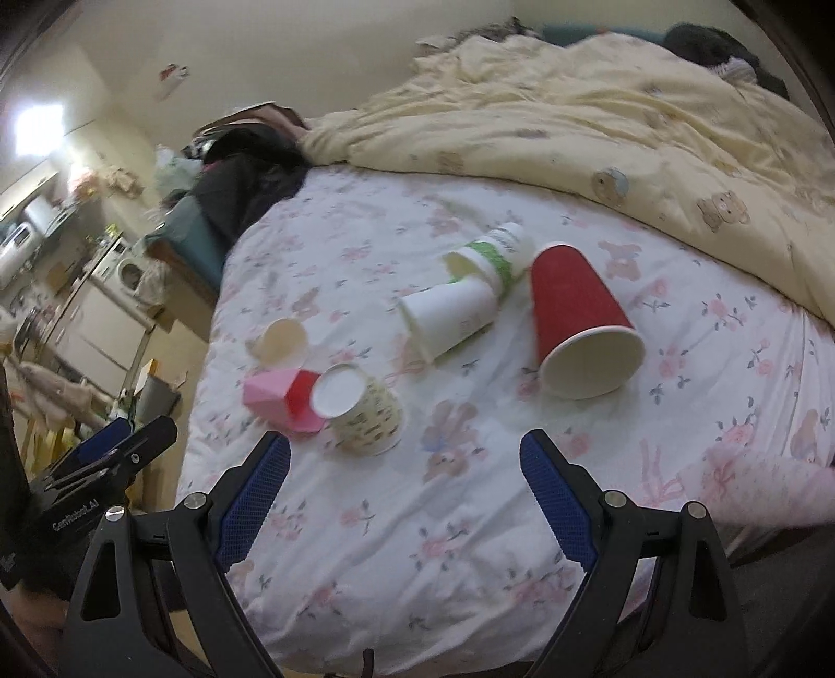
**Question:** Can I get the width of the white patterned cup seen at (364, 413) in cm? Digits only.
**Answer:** 5.9

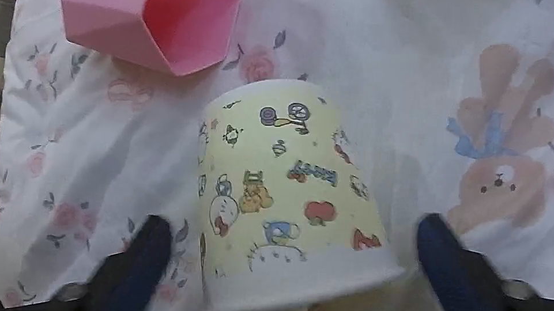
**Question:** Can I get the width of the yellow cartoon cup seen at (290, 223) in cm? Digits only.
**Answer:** 5.2

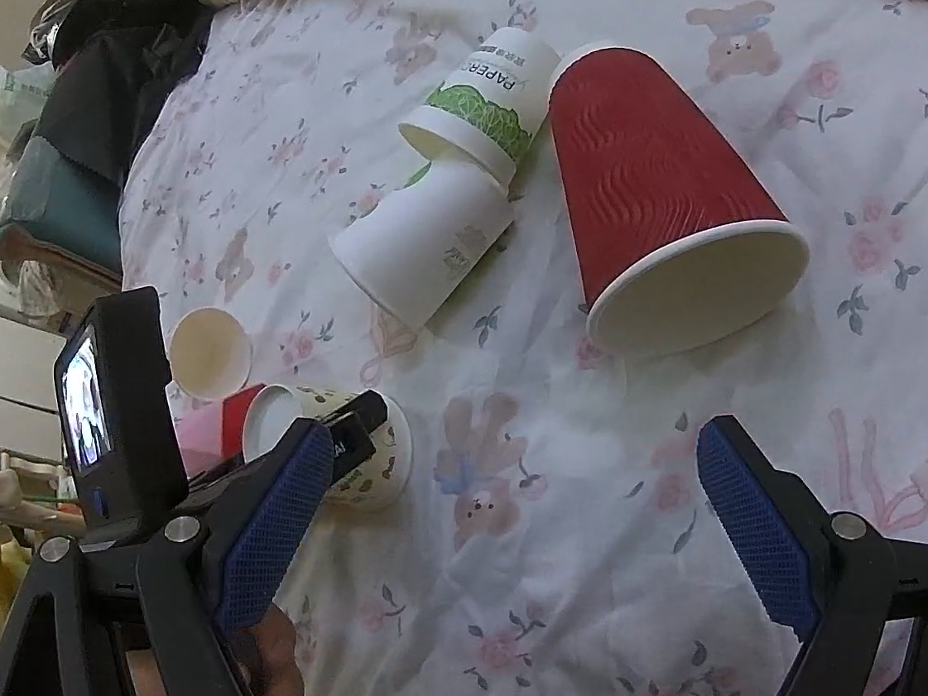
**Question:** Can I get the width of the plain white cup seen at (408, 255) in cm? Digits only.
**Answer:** 5.5

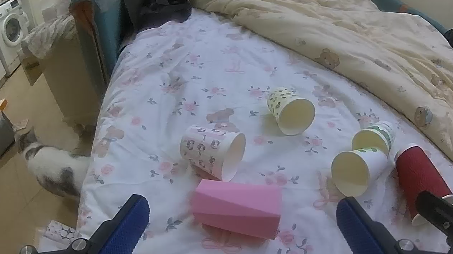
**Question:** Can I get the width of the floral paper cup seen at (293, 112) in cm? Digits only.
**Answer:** 6.1

